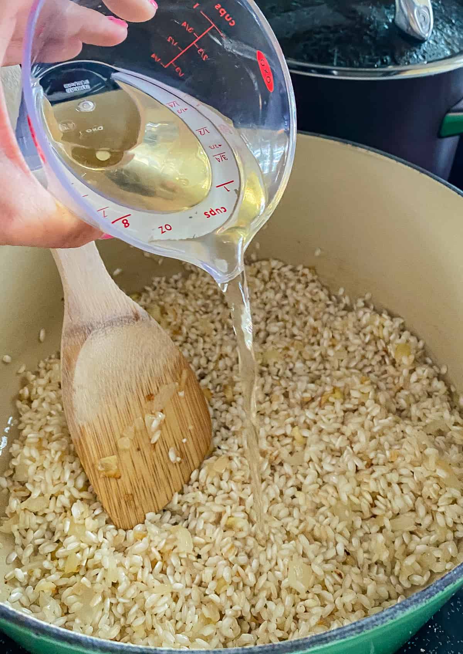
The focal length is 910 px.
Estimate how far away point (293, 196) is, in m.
0.445
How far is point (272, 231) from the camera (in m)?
0.471
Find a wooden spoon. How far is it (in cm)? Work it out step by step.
Location: (126, 394)
Edge pixels: (81, 247), (159, 508)
Apparent size = √((159 − 81)² + (508 − 247)²) = 272 px
Physical size ≈ 12.3 cm
Depth = focal length × physical size / apparent size = 910 × 12.3 / 272 = 41.2 cm
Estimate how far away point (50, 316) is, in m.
0.456
